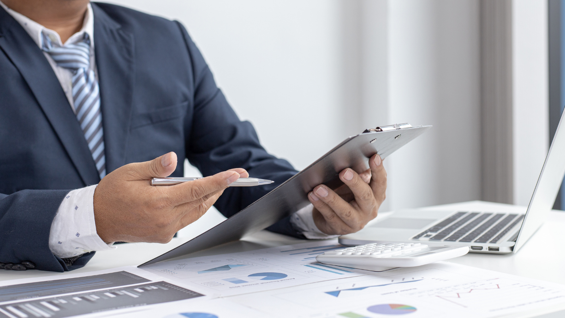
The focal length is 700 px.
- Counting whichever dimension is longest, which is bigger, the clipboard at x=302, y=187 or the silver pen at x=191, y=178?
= clipboard
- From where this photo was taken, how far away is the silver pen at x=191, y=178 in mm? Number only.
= 693
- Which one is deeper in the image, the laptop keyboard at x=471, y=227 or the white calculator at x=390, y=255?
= laptop keyboard
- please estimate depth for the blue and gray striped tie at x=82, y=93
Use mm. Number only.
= 1012
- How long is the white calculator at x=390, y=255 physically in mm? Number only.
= 154
